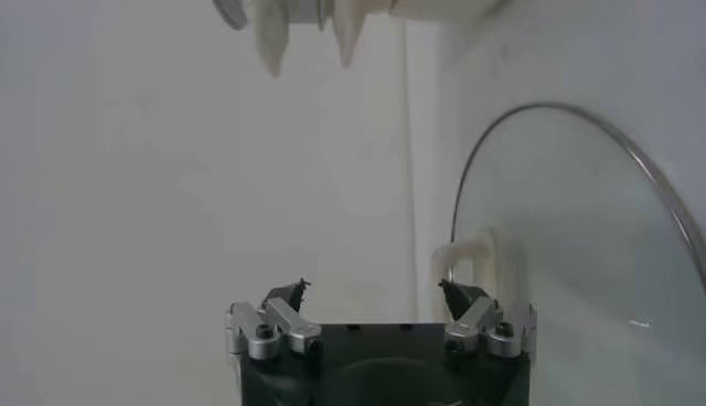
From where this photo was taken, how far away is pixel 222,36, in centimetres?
Somewhere near 54.8 centimetres.
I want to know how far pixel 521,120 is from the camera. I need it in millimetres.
Approximately 260 millimetres.
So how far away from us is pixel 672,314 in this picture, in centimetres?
It's about 15.1 centimetres away.
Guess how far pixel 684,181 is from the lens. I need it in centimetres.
Its depth is about 14.6 centimetres.
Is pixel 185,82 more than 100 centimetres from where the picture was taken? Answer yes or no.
No
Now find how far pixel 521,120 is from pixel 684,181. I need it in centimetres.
It comes to 12.6 centimetres.
